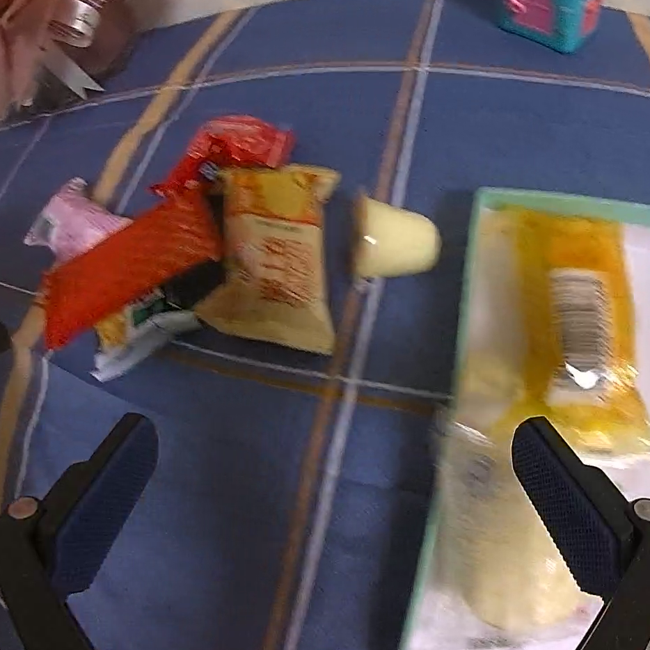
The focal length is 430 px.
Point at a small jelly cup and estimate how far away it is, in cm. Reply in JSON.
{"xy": [397, 237], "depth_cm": 19.0}
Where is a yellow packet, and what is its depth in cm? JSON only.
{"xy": [575, 310], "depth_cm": 13.5}
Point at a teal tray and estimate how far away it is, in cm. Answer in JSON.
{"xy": [467, 303], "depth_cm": 16.5}
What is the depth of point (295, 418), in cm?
19.2
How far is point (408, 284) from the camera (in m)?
0.21
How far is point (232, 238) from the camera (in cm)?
19.8
